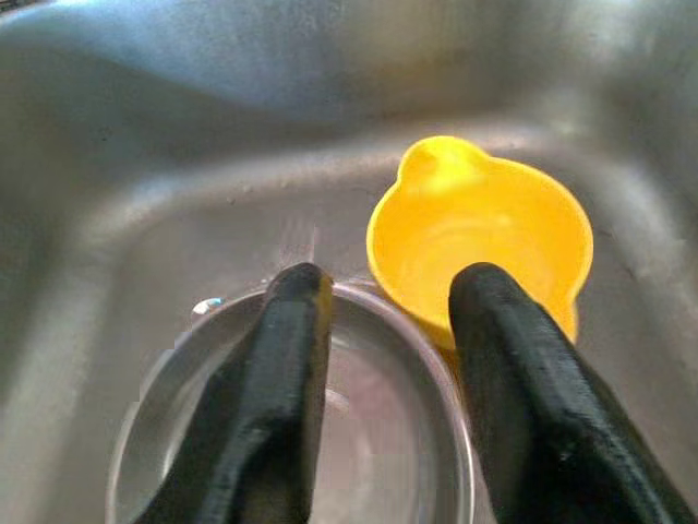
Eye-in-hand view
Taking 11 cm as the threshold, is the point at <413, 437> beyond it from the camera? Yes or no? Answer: Yes
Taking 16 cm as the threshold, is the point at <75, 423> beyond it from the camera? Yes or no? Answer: Yes
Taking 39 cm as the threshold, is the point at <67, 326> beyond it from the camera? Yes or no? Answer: No
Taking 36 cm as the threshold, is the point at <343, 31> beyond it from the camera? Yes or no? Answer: No
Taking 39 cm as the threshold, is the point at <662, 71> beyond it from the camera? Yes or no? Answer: No
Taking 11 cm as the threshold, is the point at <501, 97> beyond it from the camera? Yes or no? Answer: Yes
